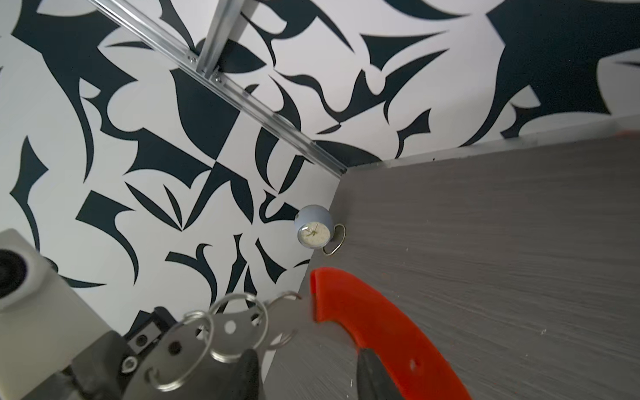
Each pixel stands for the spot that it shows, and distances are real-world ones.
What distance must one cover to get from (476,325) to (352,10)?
0.398 m

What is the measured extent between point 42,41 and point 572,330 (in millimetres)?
858

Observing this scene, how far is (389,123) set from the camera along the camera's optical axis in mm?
553

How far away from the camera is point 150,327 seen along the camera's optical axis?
0.170m

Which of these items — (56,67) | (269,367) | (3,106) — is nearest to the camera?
(3,106)

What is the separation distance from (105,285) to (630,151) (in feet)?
2.610

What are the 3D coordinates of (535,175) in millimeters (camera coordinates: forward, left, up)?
(379, -272, 29)

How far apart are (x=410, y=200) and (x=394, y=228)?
56mm

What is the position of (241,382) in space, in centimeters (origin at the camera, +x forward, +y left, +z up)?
(7.7, 2.1, -4.6)

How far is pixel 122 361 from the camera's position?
0.415 feet

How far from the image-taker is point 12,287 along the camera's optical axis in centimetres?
13.3

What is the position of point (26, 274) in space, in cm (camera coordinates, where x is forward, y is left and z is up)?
(13.8, 14.7, -3.4)

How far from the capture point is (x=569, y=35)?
0.997 feet

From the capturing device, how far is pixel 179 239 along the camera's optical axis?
61.0cm

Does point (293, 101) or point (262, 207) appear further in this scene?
point (262, 207)

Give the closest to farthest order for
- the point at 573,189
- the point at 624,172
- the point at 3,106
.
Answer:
the point at 624,172 → the point at 573,189 → the point at 3,106

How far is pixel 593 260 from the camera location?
29.9 centimetres

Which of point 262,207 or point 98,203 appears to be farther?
point 262,207

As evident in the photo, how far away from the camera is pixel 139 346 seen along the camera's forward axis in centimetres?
16.2

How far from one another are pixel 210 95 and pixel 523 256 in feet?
2.100

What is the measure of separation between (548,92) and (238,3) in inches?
16.30

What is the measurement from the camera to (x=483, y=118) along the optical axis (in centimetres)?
44.6
